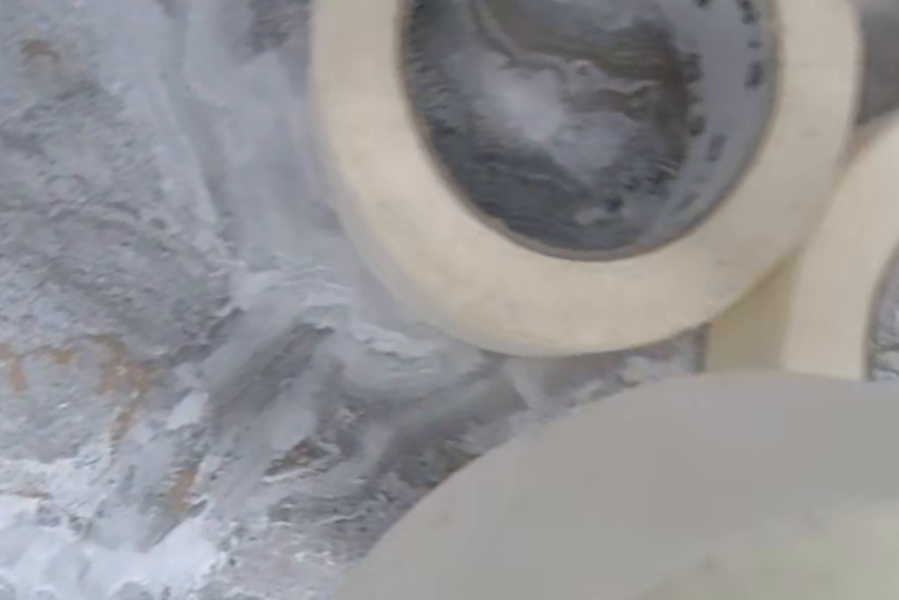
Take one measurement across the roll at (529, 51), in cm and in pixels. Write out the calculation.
True size ~ 11.4 cm
Endpoints: (312, 51), (856, 51)
Size in the image = 856 - 312 = 544 px
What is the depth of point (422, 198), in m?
0.176
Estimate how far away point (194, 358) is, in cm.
20.7
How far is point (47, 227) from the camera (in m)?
0.204
